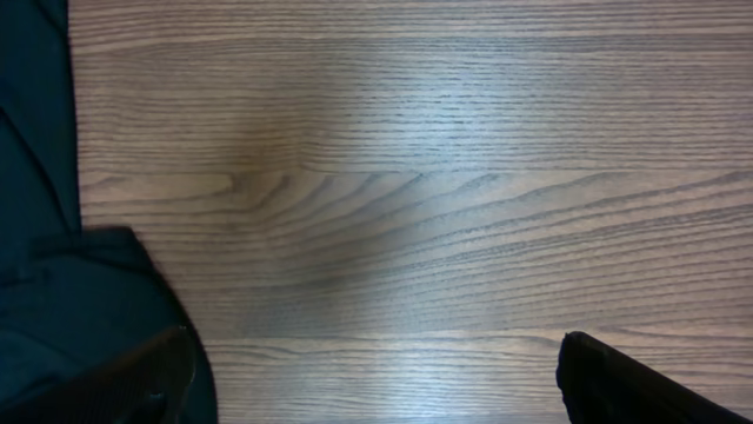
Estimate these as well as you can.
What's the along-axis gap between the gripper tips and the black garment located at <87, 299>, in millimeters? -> 139
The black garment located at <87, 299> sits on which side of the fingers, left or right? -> left
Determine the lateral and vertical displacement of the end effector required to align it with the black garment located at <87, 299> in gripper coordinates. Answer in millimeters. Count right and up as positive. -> -203, -99
